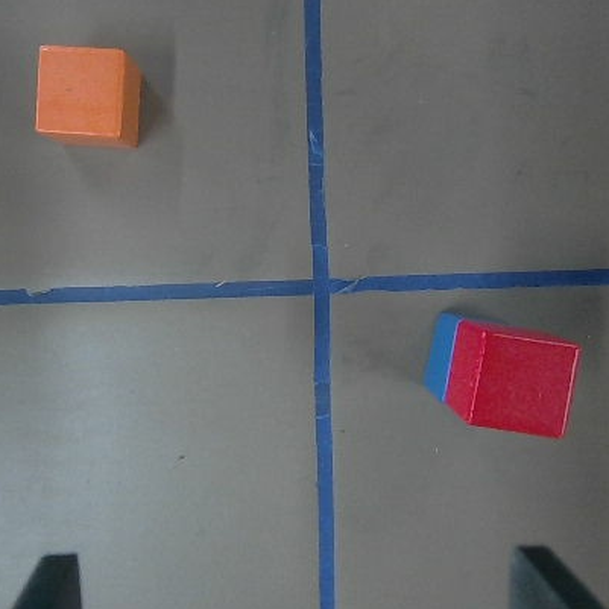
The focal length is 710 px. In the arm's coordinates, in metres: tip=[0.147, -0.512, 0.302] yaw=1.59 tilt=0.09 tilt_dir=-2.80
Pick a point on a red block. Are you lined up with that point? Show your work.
Red block: pixel (514, 375)
Where the gripper would land: (272, 390)
Gap right in the picture ~ 0.119 m
Gap up in the picture ~ 0.019 m
Picture right, in the arm's axes = (cos(yaw), sin(yaw)) = (cos(1.59), sin(1.59)) = (-0.019, 1.000)
Picture up, in the arm's axes = (-sin(yaw), cos(yaw)) = (-1.000, -0.019)
Move = gap right * picture right + gap up * picture up = 0.119 * (-0.019, 1.000) + 0.019 * (-1.000, -0.019) = (-0.021, 0.119) m
New position = tip + move = (0.147, -0.512) + (-0.021, 0.119) = (0.126, -0.393) m
Distance to move = sqrt((-0.021)**2 + 0.119**2) = 0.121 m
Lined up (within 0.02 m)? 0.121 >= 0.02, so no
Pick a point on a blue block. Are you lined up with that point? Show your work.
Blue block: pixel (445, 330)
Where the gripper would land: (272, 390)
Gap right in the picture ~ 0.104 m
Gap up in the picture ~ 0.038 m
Picture right, in the arm's axes = (cos(yaw), sin(yaw)) = (cos(1.59), sin(1.59)) = (-0.019, 1.000)
Picture up, in the arm's axes = (-sin(yaw), cos(yaw)) = (-1.000, -0.019)
Move = gap right * picture right + gap up * picture up = 0.104 * (-0.019, 1.000) + 0.038 * (-1.000, -0.019) = (-0.040, 0.103) m
New position = tip + move = (0.147, -0.512) + (-0.040, 0.103) = (0.107, -0.409) m
Distance to move = sqrt((-0.040)**2 + 0.103**2) = 0.110 m
Lined up (within 0.02 m)? 0.110 >= 0.02, so no
